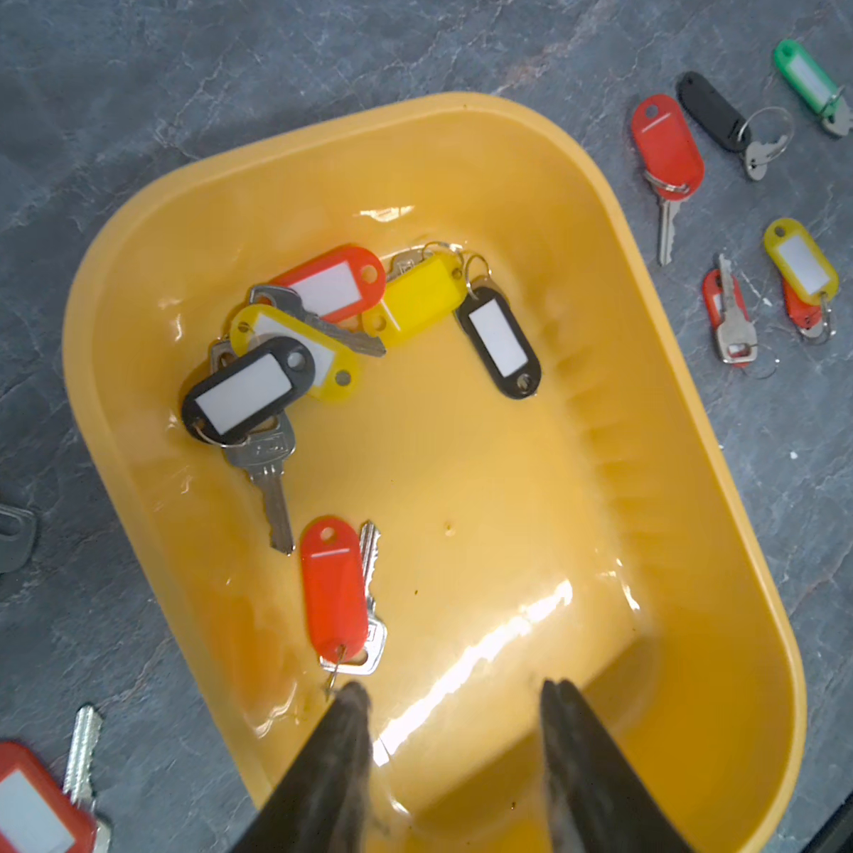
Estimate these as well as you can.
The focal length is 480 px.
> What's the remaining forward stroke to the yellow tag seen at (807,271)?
20.2 cm in the pointing direction.
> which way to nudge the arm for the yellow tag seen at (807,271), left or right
Easy: right.
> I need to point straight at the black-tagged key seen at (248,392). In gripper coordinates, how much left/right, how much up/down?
It's 7.5 cm to the left and 2.1 cm up in the gripper's frame.
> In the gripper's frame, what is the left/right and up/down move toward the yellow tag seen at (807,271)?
Aligning the claw with the yellow tag seen at (807,271) in the gripper's frame takes 19.0 cm to the right and 4.4 cm up.
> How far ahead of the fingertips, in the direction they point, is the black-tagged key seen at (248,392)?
Around 9.8 cm to go.
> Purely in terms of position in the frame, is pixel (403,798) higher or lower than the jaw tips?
In the frame, pixel (403,798) appears lower than the jaw tips.
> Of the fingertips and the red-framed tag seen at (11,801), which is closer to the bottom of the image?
The red-framed tag seen at (11,801) is closer to the bottom edge than the fingertips.
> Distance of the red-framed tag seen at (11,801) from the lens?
15.2 cm or so.
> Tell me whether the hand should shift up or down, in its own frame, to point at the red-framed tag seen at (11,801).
In the gripper's own frame, pointing straight at the red-framed tag seen at (11,801) requires the gripper to move down.
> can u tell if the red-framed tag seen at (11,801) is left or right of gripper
Left.
